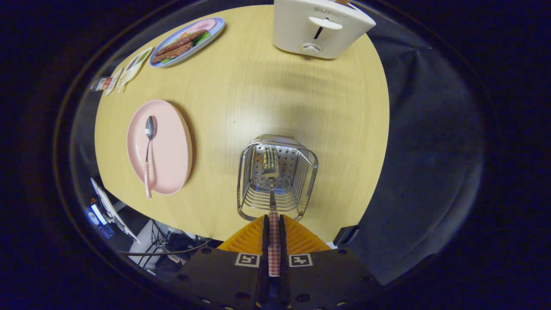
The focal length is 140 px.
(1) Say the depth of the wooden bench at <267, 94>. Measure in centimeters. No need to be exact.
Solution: 21 cm.
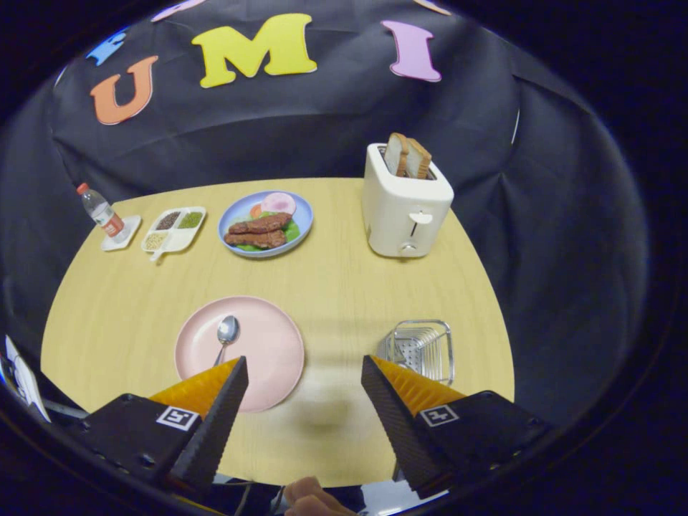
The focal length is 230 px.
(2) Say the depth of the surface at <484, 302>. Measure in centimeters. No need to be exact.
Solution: 39 cm.
